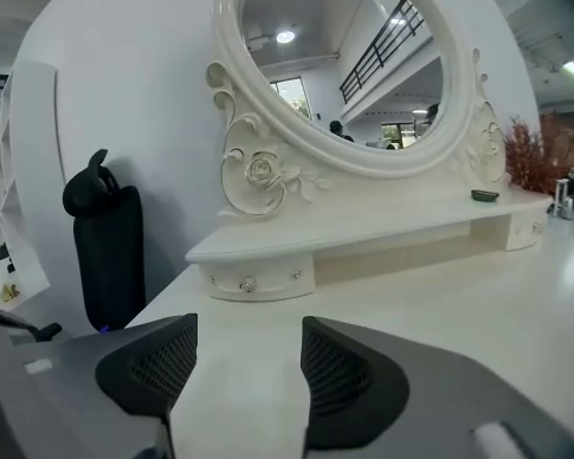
### What depth does the camera see the small drawer at column 251, row 279 at (cm)?
23.6cm

### I'd like to know the distance between pixel column 256, row 191 and the small drawer at column 251, row 279. Report lengths in cm.
15.9cm

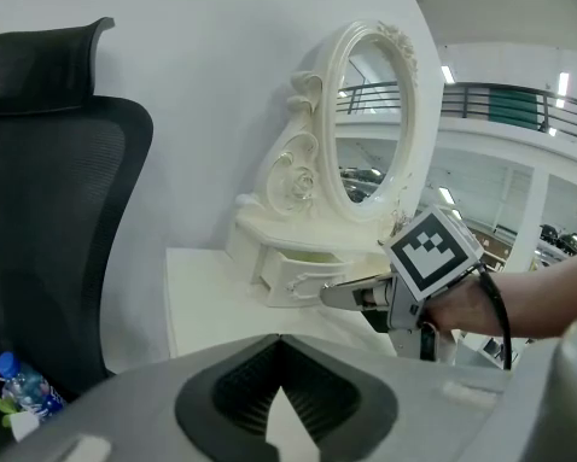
### What depth does the camera see the drawer at column 304, row 274 at (cm)?
25.3cm

### I'd like to know the distance between the drawer at column 304, row 274 and pixel column 217, row 227. Report lengths in cm.
24.6cm

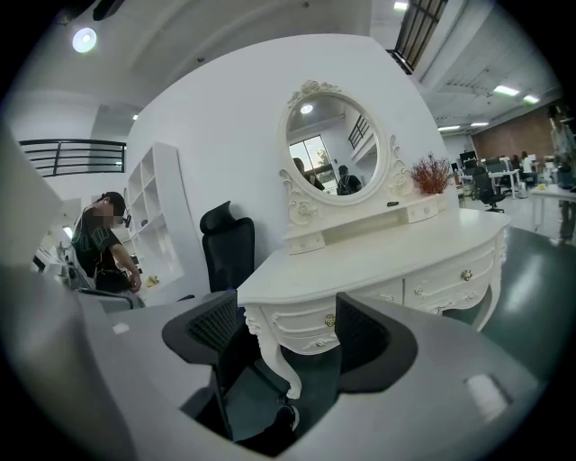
### What depth does the camera see pixel column 264, row 134 at (cm)?
71.2cm

### I'd like to know the distance between pixel column 250, row 263 and the small gold knob at column 330, row 320. Report lengths in cm.
52.6cm

